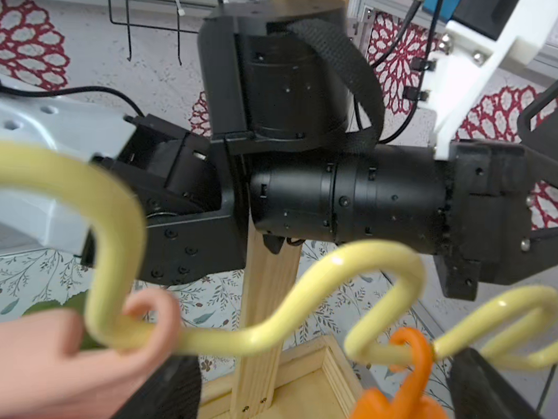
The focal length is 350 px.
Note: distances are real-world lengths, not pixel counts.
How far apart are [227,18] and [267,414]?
0.431 metres

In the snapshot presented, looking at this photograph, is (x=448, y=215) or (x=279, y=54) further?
(x=448, y=215)

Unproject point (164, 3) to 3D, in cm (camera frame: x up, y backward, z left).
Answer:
(28.7, -51.6, 16.7)

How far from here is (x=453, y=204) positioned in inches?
6.10

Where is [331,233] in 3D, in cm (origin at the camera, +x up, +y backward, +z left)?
(-1.1, -18.2, -2.8)

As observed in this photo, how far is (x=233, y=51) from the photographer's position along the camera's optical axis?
5.64 inches

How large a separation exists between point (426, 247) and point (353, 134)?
0.066m

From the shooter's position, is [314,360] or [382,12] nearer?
[314,360]

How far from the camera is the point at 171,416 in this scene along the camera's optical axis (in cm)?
8.8

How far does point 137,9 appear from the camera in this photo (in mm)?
509

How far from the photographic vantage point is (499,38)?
0.474ft

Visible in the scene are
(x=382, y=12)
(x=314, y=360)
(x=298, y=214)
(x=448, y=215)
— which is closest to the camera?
(x=448, y=215)

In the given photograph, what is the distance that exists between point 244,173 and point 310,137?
0.142ft

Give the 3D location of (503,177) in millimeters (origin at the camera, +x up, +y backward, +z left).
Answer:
(13, -142, -100)

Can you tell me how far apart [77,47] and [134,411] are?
23.35 inches

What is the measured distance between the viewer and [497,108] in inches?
17.12

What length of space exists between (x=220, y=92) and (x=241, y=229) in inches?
2.53

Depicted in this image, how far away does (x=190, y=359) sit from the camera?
0.099 meters

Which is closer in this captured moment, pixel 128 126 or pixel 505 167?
pixel 505 167

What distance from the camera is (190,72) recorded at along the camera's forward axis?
611 mm

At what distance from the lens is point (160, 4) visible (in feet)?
1.687

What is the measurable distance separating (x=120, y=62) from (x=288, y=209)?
1.683ft

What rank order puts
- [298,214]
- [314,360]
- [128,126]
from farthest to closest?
[314,360] > [128,126] > [298,214]
